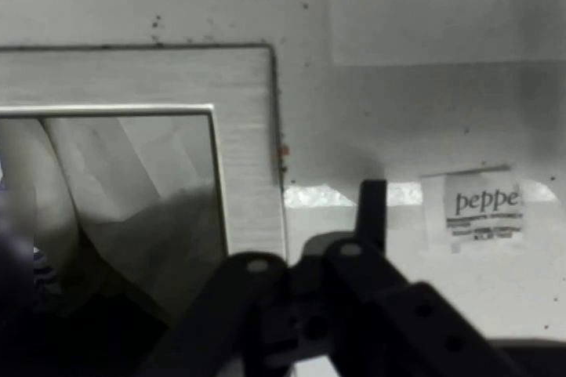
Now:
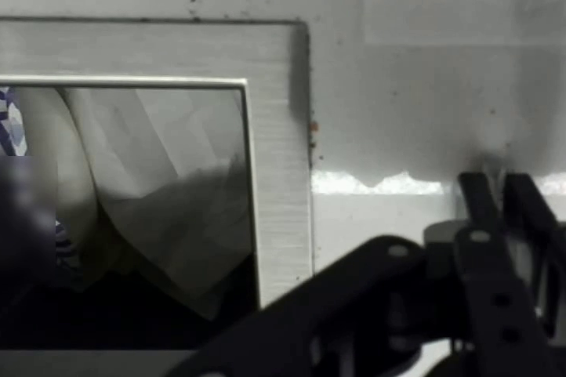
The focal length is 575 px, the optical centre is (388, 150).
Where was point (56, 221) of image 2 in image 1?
[35, 248]
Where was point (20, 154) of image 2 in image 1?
out of view
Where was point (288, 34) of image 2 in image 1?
[254, 57]
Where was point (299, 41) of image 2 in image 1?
[265, 64]
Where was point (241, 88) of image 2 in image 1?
[208, 113]
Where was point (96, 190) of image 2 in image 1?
[76, 214]
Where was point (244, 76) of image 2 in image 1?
[211, 101]
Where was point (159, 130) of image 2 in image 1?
[140, 151]
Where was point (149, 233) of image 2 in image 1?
[132, 256]
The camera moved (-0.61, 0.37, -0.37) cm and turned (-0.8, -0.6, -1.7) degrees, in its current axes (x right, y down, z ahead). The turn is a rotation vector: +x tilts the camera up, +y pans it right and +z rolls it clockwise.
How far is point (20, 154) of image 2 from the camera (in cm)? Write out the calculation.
Match in image 1: out of view, so can't triangulate
Depth by eye ≈ 30.6 cm
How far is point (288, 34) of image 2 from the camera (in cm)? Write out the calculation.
Match in image 1: (254, 57)
Lens distortion: small
Corrected for the turn = (254, 57) rotated by (0.8, 0.6, 1.7) degrees = (263, 45)
Disparity in x = 263 - 288 = -25 px
Pixels from centre = 263 - 388 = -125 px
Depth = (focal length × move right - pixels from centre × move ahead) / disparity = (575 × (-0.61) - (-125) × (-0.37)) / (-25) = (-350.75 - 46.25) / (-25) = -397 / (-25) = 15.9 cm
